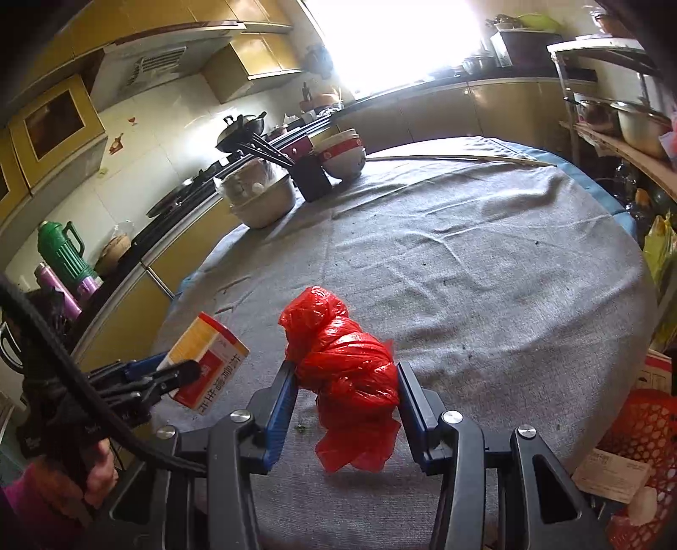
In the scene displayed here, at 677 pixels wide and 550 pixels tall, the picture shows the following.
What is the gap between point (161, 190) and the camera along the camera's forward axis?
1.029 metres

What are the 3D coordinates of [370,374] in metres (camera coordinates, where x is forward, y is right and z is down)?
(0.105, 0.012, 0.032)

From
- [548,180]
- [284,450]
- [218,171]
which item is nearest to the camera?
[284,450]

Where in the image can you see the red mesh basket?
[634, 435]

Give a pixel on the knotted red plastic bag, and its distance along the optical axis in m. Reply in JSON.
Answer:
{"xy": [342, 364], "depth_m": 0.106}

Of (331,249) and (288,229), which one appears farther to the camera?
(288,229)

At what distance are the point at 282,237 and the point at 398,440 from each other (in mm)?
435

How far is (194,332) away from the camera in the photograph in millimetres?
210

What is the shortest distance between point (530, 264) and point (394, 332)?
146mm

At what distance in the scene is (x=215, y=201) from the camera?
762 mm

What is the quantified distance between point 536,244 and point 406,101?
4.750ft

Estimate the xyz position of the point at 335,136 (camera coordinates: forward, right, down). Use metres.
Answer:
(0.514, -0.016, -0.370)

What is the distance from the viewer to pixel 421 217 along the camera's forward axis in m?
0.327

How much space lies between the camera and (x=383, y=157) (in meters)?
0.615

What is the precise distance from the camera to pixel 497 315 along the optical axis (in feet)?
0.586

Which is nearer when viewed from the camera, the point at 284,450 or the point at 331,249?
the point at 284,450

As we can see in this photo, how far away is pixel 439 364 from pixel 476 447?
4.65 inches

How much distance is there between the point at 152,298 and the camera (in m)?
0.591

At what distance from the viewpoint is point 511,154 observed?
0.362 m
